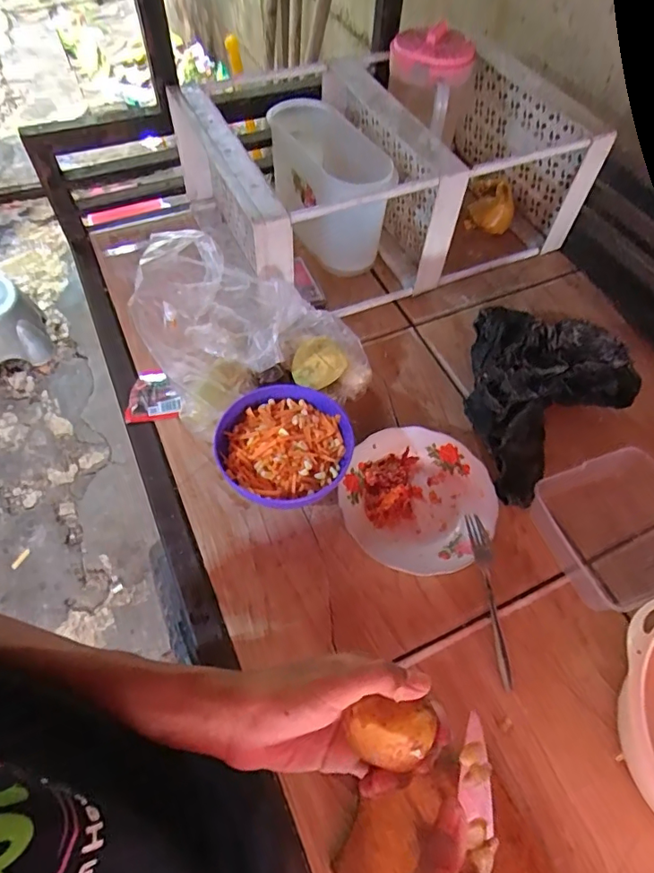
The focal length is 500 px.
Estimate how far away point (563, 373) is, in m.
0.590
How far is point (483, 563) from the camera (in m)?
0.538
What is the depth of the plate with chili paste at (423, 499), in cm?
59.7
